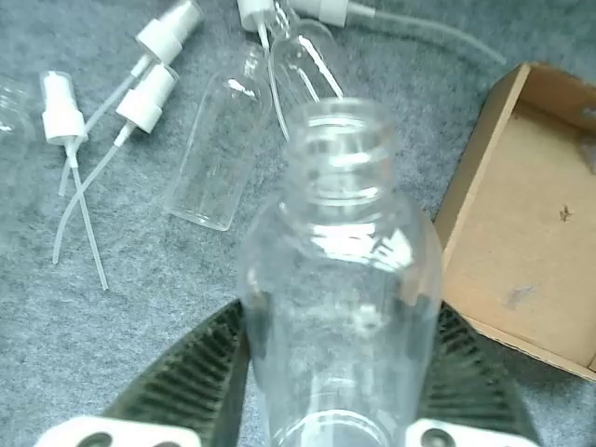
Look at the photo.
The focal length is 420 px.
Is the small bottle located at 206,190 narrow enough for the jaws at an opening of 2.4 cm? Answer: no
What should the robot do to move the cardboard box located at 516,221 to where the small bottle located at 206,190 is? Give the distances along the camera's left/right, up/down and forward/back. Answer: 20.9 cm to the left, then 2.0 cm up, then 0.6 cm back
